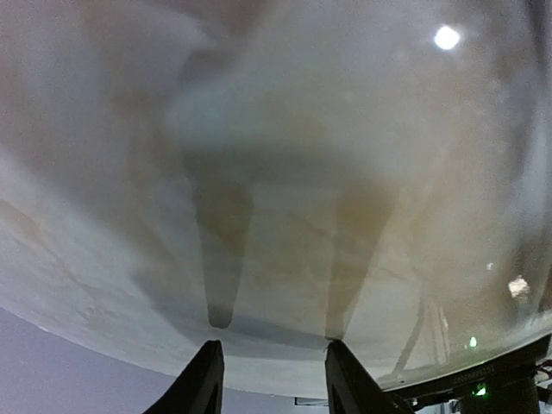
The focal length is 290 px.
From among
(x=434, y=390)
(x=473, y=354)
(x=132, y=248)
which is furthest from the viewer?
(x=434, y=390)

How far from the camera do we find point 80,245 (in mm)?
59

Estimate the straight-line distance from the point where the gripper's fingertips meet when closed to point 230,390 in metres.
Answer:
0.230

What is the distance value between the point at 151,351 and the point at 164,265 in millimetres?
112

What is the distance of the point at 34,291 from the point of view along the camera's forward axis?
97 millimetres

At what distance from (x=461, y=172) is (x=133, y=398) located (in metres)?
0.301

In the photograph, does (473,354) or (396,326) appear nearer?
(396,326)

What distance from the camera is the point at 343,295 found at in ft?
0.216

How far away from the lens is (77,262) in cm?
6.7

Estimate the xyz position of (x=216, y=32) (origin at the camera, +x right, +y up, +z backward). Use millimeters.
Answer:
(-6, 17, -26)

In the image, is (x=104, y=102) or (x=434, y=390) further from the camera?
(x=434, y=390)

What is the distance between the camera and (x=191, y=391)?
0.204 feet

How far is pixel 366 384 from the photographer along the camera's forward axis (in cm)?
6.4

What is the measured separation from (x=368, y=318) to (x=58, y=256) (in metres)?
0.089

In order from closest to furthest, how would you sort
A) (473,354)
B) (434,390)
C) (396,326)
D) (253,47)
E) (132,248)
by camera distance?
(253,47) → (132,248) → (396,326) → (473,354) → (434,390)

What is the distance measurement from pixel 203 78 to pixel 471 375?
227 millimetres

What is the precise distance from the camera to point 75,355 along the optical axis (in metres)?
0.207

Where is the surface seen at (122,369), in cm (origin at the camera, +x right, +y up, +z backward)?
(-14.4, -15.8, -22.3)

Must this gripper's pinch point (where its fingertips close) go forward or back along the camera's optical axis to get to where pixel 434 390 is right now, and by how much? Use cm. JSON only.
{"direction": "forward", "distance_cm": 7.4}

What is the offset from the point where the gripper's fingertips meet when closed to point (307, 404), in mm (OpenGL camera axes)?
(40, -187, -200)

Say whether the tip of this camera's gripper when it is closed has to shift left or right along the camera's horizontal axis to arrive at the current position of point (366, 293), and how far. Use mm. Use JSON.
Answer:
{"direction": "right", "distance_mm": 22}

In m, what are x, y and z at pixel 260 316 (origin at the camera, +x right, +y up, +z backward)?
(-0.004, -0.032, -0.079)

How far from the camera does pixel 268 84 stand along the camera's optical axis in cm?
3.0

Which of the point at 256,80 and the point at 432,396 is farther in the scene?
the point at 432,396

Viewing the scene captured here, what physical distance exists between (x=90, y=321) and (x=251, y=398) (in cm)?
23.3

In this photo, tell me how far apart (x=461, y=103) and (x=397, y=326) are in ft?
0.246

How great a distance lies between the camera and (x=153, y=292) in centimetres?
7.4
